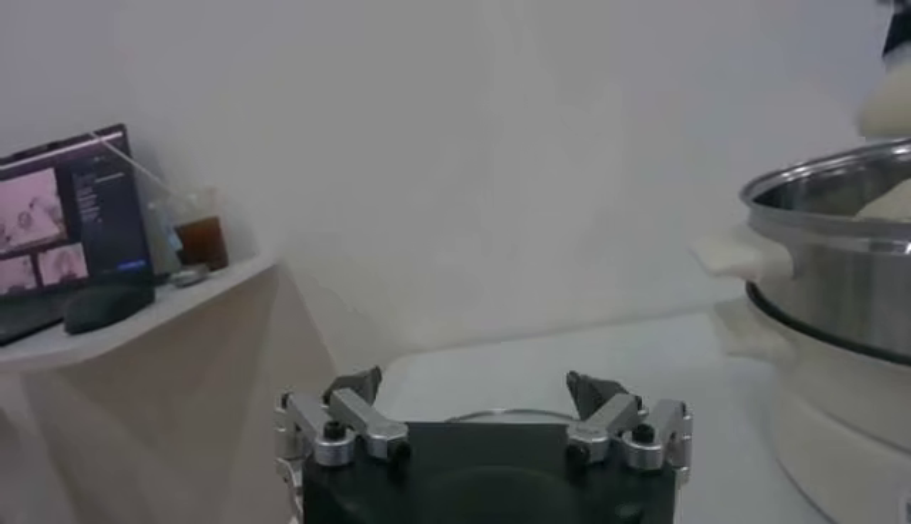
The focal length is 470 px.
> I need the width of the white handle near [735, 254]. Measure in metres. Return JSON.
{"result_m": 0.062}
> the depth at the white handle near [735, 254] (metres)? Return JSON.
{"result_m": 0.299}
